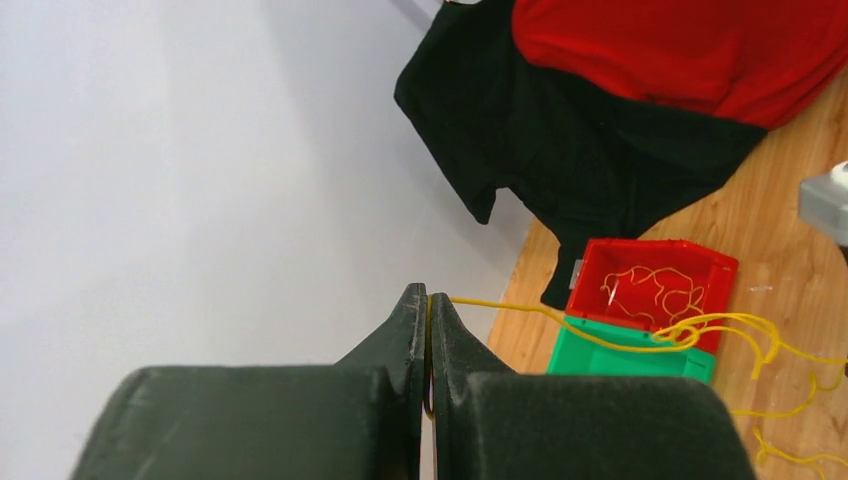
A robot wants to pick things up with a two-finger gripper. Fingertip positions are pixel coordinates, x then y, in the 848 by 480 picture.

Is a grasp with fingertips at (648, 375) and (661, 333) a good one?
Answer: No

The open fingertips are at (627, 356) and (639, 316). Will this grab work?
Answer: Yes

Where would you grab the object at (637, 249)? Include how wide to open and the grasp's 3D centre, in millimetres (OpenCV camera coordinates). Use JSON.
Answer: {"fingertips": [[600, 352], [650, 315]], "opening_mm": 81, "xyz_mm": [254, 118, 565]}

